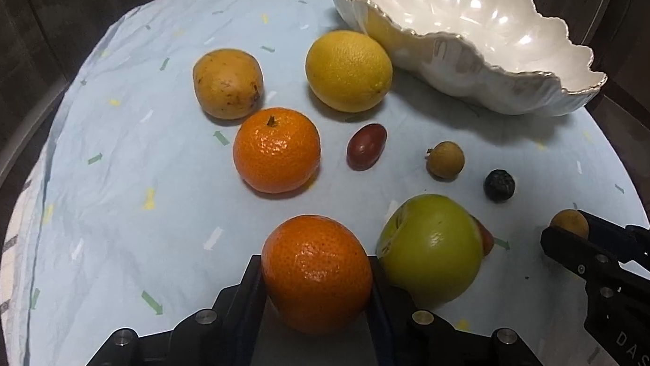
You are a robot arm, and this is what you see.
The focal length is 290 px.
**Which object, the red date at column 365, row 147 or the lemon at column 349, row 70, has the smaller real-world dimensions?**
the red date

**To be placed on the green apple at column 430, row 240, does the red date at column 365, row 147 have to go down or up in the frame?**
down

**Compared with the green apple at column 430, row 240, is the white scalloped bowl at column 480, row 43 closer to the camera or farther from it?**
farther

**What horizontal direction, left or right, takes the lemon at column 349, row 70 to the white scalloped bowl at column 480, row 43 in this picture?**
right

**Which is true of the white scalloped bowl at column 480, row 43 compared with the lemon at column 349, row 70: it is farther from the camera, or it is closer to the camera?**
farther

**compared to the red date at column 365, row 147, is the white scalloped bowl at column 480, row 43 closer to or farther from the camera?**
farther

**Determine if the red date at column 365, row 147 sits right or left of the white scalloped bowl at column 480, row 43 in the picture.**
left

